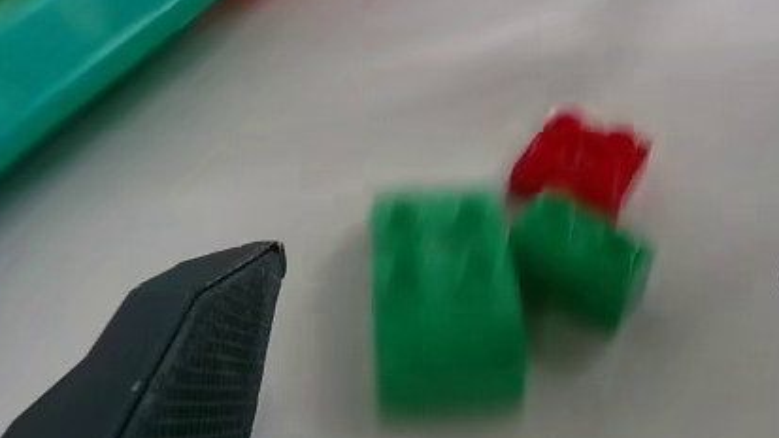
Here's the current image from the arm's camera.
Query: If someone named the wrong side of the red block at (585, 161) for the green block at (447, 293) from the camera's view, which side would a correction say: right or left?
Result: left
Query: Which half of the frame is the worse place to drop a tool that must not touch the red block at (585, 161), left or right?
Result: right
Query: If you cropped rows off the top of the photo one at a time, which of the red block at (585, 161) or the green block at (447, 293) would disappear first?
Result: the red block
